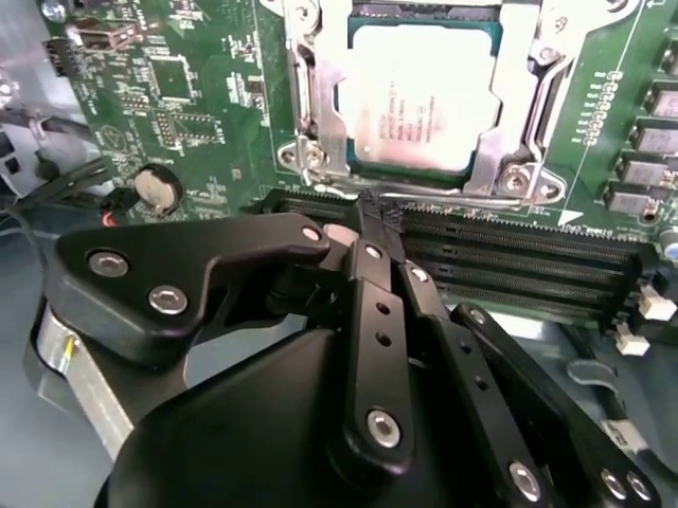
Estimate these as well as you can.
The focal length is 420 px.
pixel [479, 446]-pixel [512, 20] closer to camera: Pixel [479, 446].
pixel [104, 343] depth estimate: 6.9 centimeters.
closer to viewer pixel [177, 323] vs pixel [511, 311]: Pixel [177, 323].
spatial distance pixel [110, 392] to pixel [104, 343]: 0.9 centimeters.
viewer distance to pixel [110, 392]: 6.4 centimeters.
